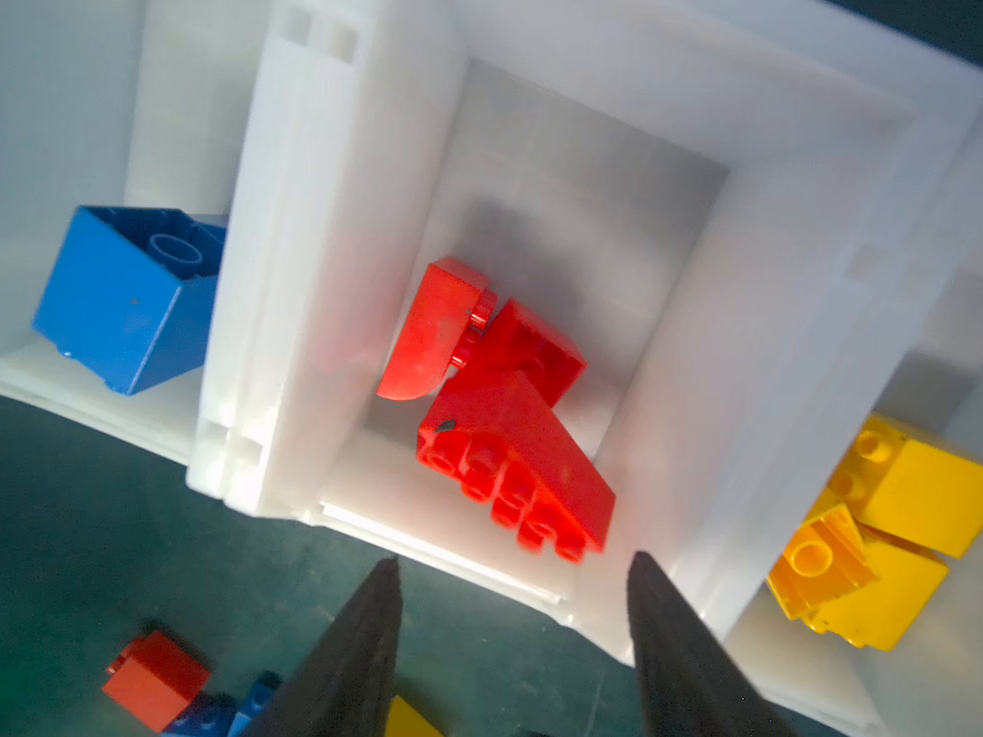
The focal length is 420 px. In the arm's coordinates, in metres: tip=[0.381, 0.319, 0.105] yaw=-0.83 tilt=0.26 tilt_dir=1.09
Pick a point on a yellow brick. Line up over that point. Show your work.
Yellow brick: at (912, 490)
Going straight down, the gripper lands at: (509, 494)
Offset right in the picture ≈ 0.135 m
Offset up in the picture ≈ -0.006 m
Picture right, in the arm's axes = (cos(yaw), sin(yaw)) = (cos(-0.83), sin(-0.83)) = (0.675, -0.738)
Picture up, in the arm's axes = (-sin(yaw), cos(yaw)) = (0.738, 0.675)
Move = offset right * picture right + offset up * picture up = 0.135 * (0.675, -0.738) + (-0.006) * (0.738, 0.675) = (0.087, -0.104) m
New position = tip + move = (0.381, 0.319) + (0.087, -0.104) = (0.468, 0.215) m
Length of the move = sqrt(0.087^2 + (-0.104)^2) = 0.136 m
Lined up to begin with (within 0.02 m)? 0.136 >= 0.02, so no
